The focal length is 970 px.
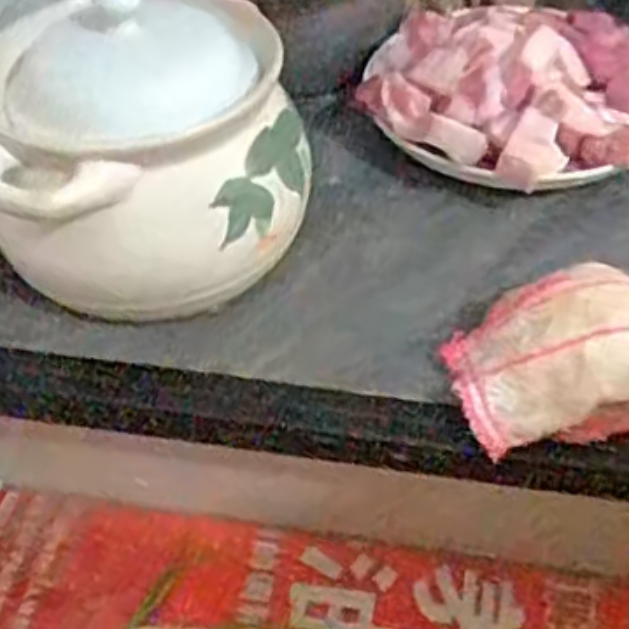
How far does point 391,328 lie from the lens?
1.697ft

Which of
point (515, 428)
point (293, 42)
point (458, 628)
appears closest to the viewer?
point (515, 428)

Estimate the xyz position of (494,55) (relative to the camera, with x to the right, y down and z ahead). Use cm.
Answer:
(10.7, -15.4, 56.8)

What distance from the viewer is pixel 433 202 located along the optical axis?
588 mm

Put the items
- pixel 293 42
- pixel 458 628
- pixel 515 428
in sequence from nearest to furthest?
pixel 515 428 → pixel 458 628 → pixel 293 42

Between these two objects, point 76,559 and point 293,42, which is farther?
point 293,42

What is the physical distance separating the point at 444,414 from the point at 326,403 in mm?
58

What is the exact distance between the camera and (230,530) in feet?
1.920

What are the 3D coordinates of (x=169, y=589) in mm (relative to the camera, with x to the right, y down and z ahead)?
(-80, 152, 553)

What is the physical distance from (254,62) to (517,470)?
0.817 feet

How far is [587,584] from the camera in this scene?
56.1cm

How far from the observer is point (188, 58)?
49.7cm

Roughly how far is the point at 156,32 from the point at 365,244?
167mm

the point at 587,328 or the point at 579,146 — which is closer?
the point at 587,328

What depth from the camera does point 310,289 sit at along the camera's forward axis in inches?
20.88

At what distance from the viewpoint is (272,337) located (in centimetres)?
50.7

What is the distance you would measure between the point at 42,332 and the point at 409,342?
0.195 metres

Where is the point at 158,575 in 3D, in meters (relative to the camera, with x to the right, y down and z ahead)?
(-0.087, 0.146, 0.559)

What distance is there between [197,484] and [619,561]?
25.5 cm

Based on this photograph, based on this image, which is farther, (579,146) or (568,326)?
(579,146)

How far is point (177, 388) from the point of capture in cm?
50.3

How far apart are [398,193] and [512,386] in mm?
181

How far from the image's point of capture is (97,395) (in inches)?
20.02
